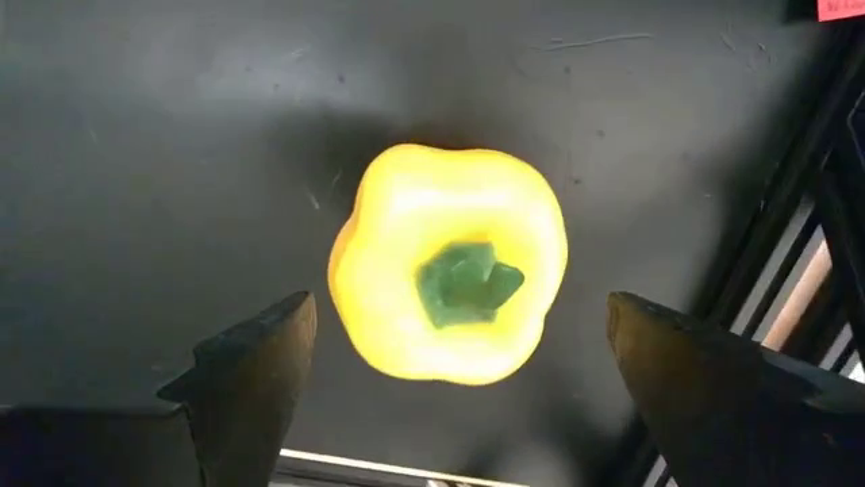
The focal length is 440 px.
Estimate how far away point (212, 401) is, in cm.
6.5
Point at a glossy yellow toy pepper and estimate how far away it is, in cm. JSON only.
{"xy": [449, 264], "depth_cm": 12.8}
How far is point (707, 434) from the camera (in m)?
0.07
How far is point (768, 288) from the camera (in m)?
0.21
